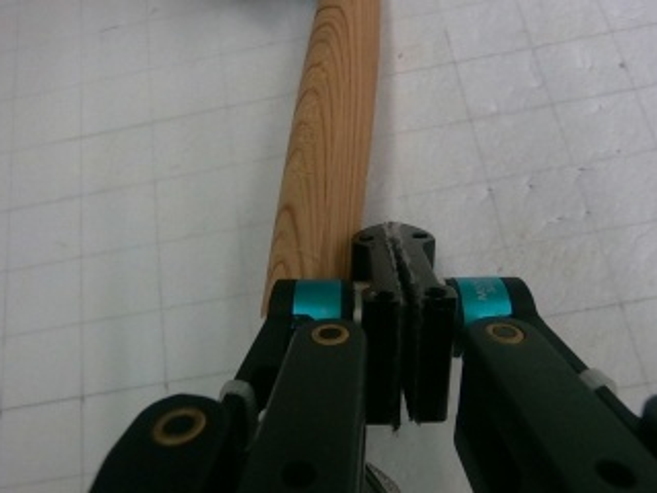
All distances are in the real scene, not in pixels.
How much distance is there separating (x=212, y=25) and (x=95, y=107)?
0.047 m

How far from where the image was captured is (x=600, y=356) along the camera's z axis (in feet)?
0.347

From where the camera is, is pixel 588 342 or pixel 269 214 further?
pixel 269 214

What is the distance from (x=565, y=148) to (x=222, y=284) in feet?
0.335

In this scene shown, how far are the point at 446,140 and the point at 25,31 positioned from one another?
0.151 meters

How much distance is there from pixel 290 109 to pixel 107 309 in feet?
0.257

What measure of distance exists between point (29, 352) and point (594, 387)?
0.138 meters

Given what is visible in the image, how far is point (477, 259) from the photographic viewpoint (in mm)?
116

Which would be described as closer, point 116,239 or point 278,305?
point 278,305

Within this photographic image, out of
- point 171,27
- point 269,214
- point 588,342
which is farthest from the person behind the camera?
point 171,27

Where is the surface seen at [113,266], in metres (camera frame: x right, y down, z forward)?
(-0.062, 0.006, 0.130)

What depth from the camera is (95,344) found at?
0.408ft

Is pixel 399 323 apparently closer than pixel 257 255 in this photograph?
Yes

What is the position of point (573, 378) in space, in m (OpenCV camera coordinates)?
(0.033, 0.018, 0.058)

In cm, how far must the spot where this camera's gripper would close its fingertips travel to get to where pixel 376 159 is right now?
3.7

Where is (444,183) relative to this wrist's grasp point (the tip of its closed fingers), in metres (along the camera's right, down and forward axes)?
(0.020, -0.026, 0.011)

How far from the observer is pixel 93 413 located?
11.9 cm

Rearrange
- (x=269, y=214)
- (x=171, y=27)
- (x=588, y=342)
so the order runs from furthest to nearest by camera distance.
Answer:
(x=171, y=27) → (x=269, y=214) → (x=588, y=342)

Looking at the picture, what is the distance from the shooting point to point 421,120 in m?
0.129

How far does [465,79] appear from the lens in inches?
5.16

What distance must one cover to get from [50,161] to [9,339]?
5.5cm

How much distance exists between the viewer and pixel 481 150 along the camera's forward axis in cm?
12.4

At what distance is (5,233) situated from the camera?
13.8 centimetres

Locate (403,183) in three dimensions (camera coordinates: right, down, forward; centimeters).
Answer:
(2.1, -1.8, 12.5)

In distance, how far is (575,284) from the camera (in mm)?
111

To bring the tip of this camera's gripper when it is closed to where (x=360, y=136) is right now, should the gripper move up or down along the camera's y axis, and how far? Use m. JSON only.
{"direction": "up", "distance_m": 0.037}

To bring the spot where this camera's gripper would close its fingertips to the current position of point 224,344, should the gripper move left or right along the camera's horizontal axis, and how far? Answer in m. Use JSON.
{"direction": "left", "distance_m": 0.040}
